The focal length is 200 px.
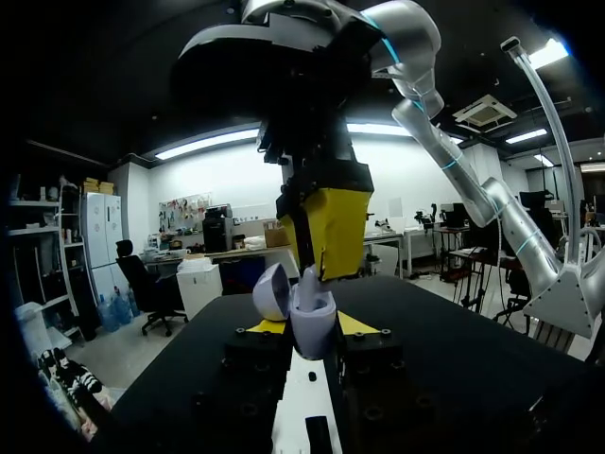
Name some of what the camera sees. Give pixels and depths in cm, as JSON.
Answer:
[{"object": "earbud case", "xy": [313, 321], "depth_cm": 8.6}]

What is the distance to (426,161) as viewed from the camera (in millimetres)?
3388

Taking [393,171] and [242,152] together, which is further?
[393,171]

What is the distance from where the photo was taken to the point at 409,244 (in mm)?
2798

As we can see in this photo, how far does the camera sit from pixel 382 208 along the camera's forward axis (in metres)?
3.284

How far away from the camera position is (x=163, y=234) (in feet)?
9.299

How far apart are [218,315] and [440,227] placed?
118.05 inches

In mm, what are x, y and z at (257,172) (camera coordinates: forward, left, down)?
(3049, 964, -1074)

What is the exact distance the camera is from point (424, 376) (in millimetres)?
205

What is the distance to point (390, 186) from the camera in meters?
3.301

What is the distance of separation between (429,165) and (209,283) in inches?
166.94

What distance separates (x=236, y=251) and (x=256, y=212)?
2.695ft

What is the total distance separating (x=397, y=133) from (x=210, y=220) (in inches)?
128.46

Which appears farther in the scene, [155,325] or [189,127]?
[189,127]

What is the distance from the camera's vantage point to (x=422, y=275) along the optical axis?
282.3 centimetres

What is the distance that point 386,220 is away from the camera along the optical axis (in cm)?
257.9

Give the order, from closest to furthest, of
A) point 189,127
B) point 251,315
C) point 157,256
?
point 251,315
point 157,256
point 189,127

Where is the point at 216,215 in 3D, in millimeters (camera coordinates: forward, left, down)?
(2586, 1418, -329)
